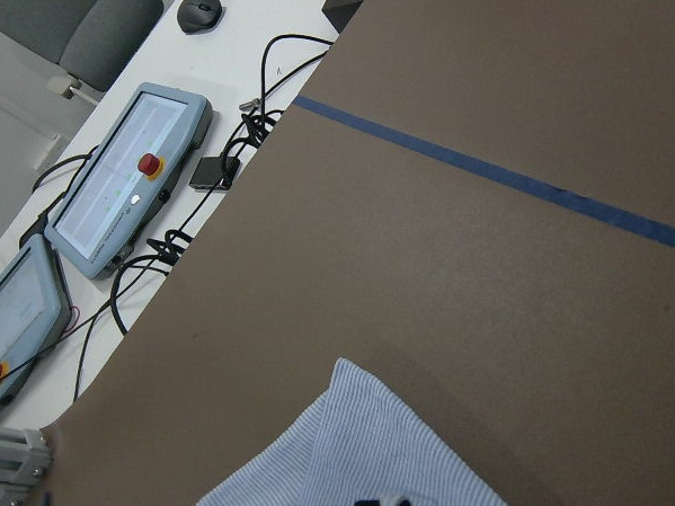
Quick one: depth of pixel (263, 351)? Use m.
0.371 meters or so.
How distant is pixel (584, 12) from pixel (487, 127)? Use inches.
Roughly 3.9 inches in a straight line.
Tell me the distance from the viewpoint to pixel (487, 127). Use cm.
The camera is 34.8 centimeters from pixel (487, 127).
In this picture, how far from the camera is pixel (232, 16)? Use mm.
Looks like 863 millimeters.
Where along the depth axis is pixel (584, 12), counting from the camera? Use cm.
About 34.4 centimeters from the camera.
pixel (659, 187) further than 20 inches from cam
No.
